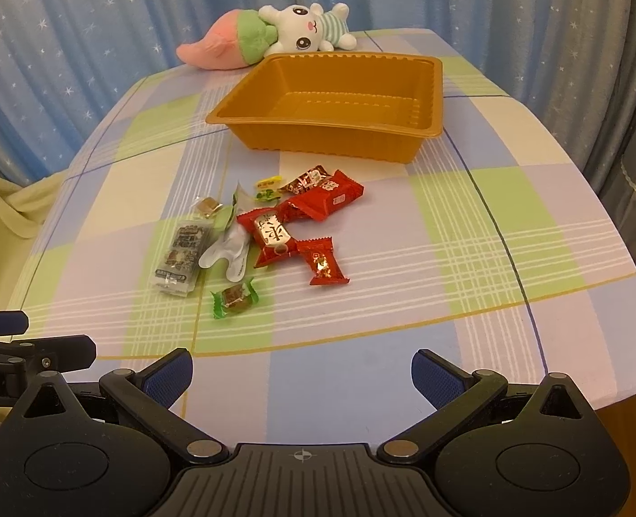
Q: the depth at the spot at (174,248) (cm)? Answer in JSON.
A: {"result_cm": 31.3}
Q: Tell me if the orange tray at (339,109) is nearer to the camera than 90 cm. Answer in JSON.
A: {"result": true}
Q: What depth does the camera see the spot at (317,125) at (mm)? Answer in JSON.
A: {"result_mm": 331}
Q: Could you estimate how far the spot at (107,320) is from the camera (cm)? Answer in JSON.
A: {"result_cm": 29.9}
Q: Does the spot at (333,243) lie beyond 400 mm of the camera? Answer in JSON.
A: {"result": false}
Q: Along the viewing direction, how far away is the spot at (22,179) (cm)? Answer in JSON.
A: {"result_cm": 94.6}
